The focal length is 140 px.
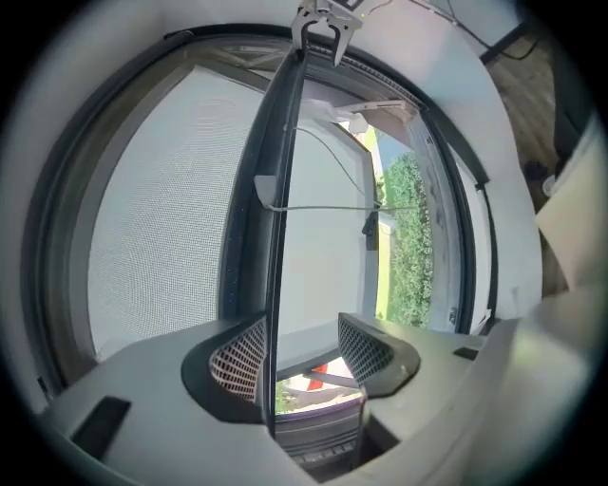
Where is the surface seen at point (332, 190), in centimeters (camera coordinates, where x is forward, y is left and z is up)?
(44.3, -8.8, 16.7)

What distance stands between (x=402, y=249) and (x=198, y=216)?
155.49 inches

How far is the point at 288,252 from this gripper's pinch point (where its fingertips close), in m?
0.232

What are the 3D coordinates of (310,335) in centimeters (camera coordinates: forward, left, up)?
(34.0, -1.4, -24.7)

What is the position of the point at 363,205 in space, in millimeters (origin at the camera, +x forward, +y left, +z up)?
(541, -234, 147)

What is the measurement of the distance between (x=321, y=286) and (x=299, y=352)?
0.185 m

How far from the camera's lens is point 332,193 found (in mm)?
442

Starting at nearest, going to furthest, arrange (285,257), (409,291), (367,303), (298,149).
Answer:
(285,257)
(298,149)
(367,303)
(409,291)

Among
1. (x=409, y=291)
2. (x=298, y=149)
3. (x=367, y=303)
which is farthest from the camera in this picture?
(x=409, y=291)

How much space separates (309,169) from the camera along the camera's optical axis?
1.304 ft

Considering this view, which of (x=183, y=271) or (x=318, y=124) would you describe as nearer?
(x=183, y=271)

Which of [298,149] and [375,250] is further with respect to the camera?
[375,250]

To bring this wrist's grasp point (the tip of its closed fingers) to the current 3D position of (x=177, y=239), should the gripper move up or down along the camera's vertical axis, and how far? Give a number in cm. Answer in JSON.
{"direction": "up", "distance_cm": 5.8}

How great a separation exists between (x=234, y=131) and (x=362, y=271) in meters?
0.581

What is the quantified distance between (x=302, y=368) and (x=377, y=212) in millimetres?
561

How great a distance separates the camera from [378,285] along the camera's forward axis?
471 mm

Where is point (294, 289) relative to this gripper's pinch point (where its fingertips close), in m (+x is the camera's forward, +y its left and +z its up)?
(0.224, 0.031, -0.062)

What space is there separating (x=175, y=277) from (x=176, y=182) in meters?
0.180

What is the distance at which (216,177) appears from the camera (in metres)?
0.257

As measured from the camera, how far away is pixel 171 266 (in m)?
0.198

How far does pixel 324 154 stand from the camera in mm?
443

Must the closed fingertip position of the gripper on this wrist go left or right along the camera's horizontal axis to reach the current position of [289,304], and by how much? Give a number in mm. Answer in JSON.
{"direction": "left", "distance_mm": 44}

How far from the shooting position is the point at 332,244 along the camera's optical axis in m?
0.418

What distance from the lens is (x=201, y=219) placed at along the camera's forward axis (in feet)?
0.778

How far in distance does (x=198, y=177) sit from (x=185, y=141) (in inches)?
3.88

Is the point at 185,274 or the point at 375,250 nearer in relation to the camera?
the point at 185,274

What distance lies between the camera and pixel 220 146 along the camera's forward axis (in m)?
0.263
